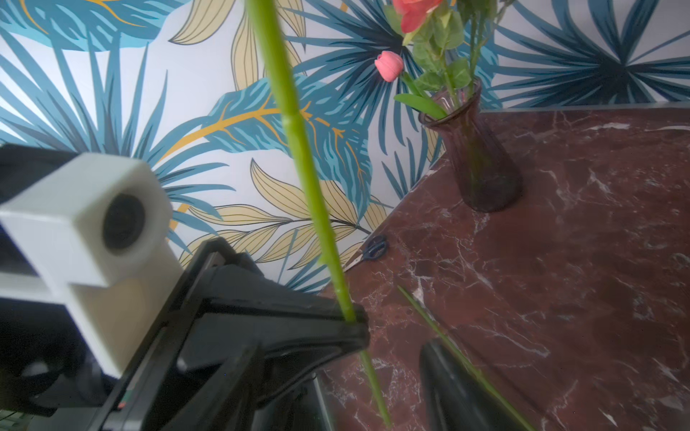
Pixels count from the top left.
breadth of the pink bud at x=389, y=63 - 4.3 centimeters
estimated depth of the pink bud at x=389, y=63 - 37.9 centimeters
